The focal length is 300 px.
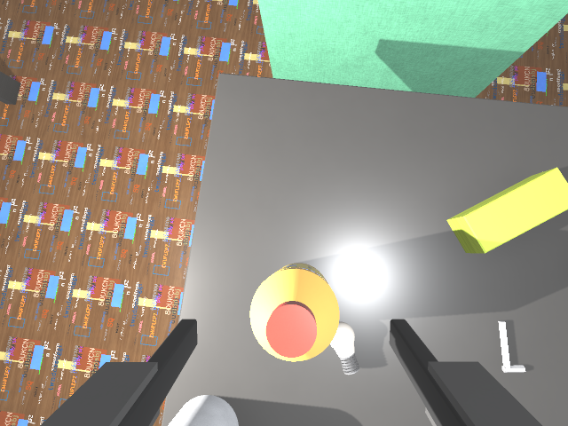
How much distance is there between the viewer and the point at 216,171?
346mm

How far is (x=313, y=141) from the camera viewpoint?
0.341 meters

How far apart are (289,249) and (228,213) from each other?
81mm

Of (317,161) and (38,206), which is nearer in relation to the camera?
(317,161)

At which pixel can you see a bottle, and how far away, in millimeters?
(294,316), 174 millimeters

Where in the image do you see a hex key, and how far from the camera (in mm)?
(505, 351), 291 mm

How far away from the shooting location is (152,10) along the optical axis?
1353mm

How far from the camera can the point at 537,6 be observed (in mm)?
460

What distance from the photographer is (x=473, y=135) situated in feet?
1.073

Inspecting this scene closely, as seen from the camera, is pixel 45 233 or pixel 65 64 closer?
pixel 45 233

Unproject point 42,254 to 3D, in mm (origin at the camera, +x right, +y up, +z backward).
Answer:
(-970, -166, -1249)

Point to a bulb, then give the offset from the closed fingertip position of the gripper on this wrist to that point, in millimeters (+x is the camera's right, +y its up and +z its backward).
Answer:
[345, 348], offset (56, -75, -144)

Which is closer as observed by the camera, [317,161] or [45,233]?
[317,161]

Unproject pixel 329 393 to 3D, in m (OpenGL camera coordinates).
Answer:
(0.049, -0.188, -0.306)

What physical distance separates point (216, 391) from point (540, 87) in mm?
1589

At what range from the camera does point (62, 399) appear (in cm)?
117.0

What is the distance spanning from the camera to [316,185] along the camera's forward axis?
0.334 metres

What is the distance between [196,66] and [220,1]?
32.3 centimetres

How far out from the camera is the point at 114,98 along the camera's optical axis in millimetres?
1312

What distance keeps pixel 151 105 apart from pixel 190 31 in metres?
0.373

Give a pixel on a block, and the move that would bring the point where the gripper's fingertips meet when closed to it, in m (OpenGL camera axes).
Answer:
[513,211], offset (0.220, 0.059, -0.135)
